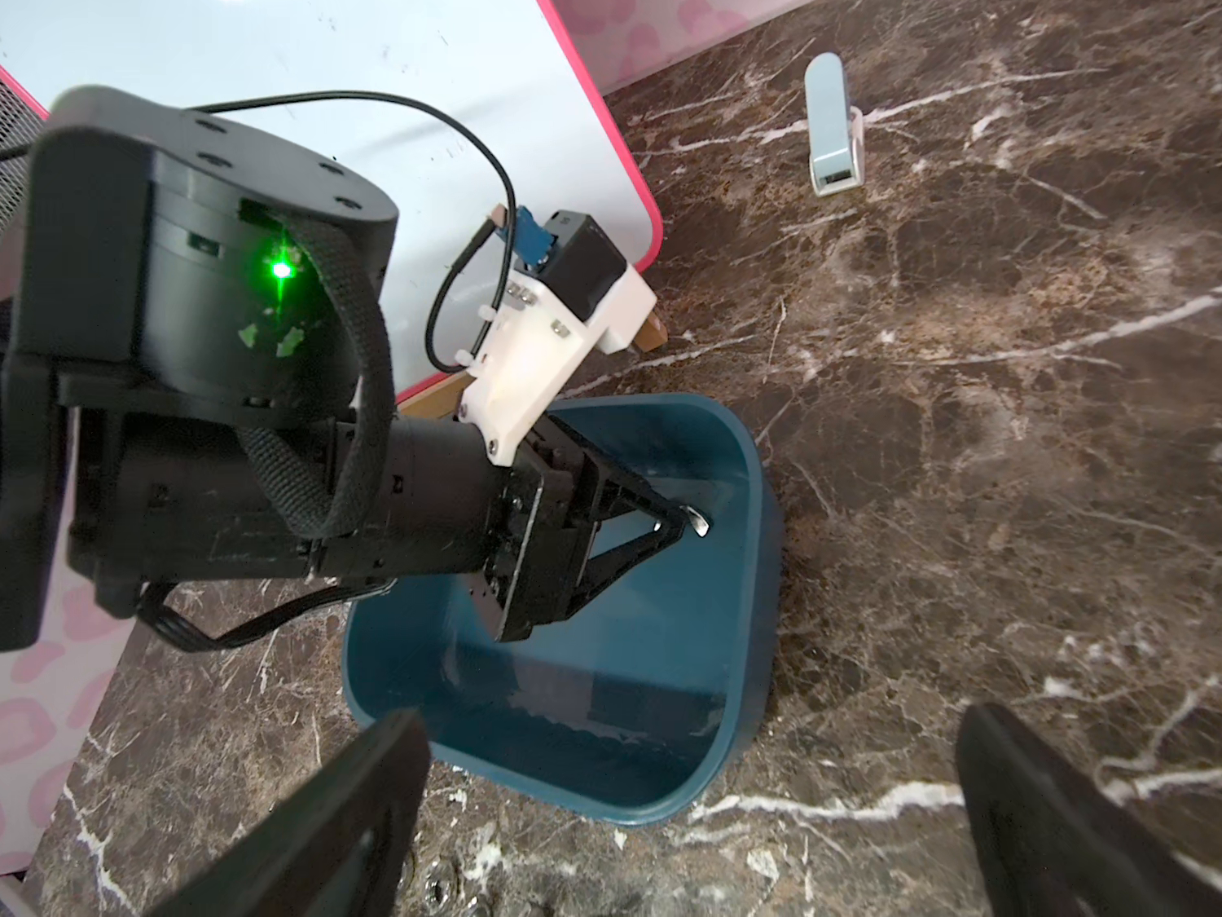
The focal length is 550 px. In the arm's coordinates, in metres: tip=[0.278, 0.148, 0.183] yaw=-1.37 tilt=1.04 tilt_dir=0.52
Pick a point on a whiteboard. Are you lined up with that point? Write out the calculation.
Whiteboard: at (185, 22)
Spot straight below the gripper: (877, 748)
Offset right in the image ≈ -0.240 m
Offset up in the image ≈ 0.291 m
Image right, in the arm's axes = (cos(yaw), sin(yaw)) = (cos(-1.37), sin(-1.37)) = (0.199, -0.980)
Image up, in the arm's axes = (-sin(yaw), cos(yaw)) = (0.980, 0.199)
Move = offset right * image right + offset up * image up = -0.240 * (0.199, -0.980) + 0.291 * (0.980, 0.199) = (0.237, 0.293) m
Goal = tip + move = (0.278, 0.148) + (0.237, 0.293) = (0.515, 0.441) m
Length of the move = sqrt(0.237^2 + 0.293^2) = 0.377 m
Lined up (within 0.02 m)? 0.377 >= 0.02, so no
